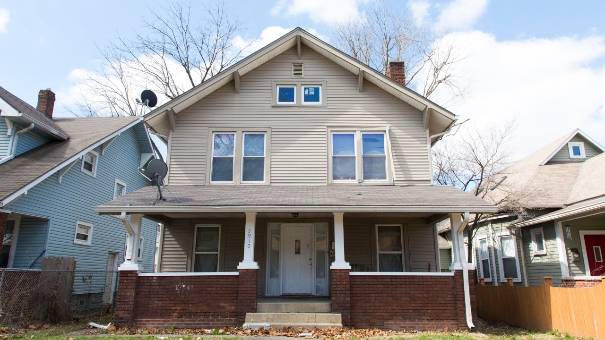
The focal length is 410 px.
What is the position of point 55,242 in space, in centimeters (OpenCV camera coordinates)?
(-759, 225, 1266)

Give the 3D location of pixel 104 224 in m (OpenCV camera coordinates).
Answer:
(-7.53, 2.06, 15.67)

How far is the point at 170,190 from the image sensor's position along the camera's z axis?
1054 cm

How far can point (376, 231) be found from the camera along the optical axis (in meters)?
11.1

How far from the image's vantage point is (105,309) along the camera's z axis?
1384 centimetres

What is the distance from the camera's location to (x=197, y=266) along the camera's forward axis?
11.1 m

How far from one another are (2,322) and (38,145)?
23.2ft

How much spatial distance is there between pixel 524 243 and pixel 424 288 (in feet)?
24.8

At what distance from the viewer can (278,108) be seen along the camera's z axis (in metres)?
11.7

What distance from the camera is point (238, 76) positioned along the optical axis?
38.0 ft

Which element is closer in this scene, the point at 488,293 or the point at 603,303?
the point at 603,303

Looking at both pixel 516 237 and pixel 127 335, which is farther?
pixel 516 237

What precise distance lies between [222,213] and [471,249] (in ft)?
35.9

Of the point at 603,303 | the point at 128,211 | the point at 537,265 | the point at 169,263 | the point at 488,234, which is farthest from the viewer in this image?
the point at 488,234

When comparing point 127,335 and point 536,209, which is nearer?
point 127,335

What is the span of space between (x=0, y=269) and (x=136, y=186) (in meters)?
9.64

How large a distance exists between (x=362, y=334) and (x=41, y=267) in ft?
27.5

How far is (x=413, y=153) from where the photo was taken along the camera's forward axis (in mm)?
11250

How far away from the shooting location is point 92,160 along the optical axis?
15047 mm

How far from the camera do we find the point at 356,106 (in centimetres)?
1166

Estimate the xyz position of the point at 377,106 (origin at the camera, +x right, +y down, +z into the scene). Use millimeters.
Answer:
(2120, -1813, 11648)

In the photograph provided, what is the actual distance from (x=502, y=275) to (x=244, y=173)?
34.7 feet

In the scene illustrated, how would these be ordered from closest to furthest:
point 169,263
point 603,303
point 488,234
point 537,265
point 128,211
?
point 603,303 < point 128,211 < point 169,263 < point 537,265 < point 488,234
